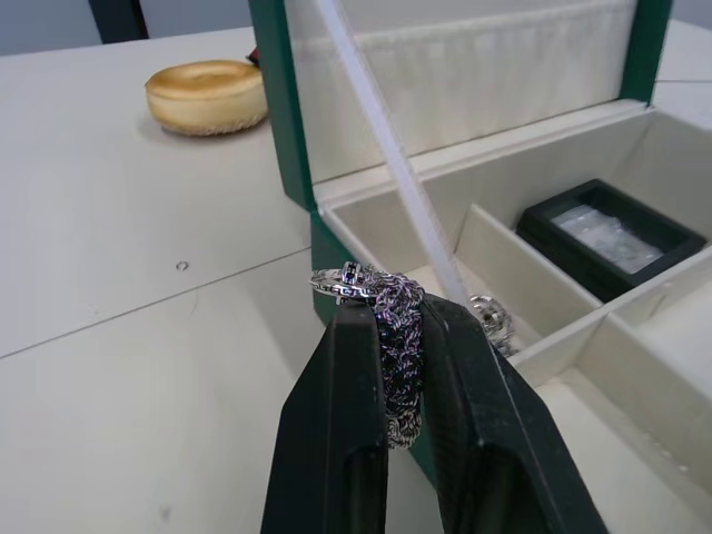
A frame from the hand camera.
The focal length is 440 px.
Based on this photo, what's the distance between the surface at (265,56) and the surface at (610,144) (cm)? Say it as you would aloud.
Twenty centimetres.
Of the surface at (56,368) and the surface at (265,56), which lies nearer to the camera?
The surface at (265,56).
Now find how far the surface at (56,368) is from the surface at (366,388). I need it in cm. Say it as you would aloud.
Eighteen centimetres.
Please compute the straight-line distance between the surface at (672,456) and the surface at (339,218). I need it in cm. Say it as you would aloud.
Fifteen centimetres.
